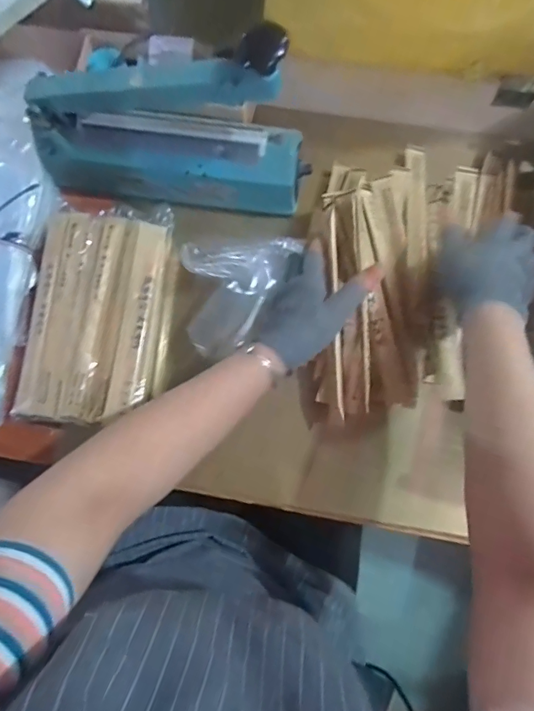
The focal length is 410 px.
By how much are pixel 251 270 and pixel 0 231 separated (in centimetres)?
28.9

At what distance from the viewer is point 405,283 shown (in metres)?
0.450

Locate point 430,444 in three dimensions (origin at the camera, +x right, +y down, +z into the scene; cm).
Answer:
(18.8, 10.2, 47.2)

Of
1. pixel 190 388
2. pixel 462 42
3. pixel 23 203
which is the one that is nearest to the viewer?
pixel 190 388

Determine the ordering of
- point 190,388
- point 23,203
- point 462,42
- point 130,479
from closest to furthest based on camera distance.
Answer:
point 130,479
point 190,388
point 462,42
point 23,203

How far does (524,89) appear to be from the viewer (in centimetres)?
44.8

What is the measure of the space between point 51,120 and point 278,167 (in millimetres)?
250

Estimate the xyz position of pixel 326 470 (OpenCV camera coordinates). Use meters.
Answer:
(0.071, 0.136, 0.487)

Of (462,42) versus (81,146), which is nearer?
(462,42)

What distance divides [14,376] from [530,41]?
0.656 m

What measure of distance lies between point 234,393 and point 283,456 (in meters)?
0.164

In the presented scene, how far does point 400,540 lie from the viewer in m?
0.855

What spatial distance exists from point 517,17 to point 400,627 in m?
0.960

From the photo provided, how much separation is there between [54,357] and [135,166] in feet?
0.789

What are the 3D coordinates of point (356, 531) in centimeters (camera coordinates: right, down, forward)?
(11.2, 22.0, 51.2)

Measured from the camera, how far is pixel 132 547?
1.517 feet

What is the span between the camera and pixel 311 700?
223 millimetres

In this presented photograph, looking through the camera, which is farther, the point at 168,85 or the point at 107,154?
the point at 107,154

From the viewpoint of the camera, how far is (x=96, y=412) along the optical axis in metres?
0.437

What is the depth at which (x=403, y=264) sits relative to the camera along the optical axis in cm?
45.6

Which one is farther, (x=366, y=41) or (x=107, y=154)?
(x=107, y=154)

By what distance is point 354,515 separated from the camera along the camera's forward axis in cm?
46.7

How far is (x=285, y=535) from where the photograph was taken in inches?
20.47
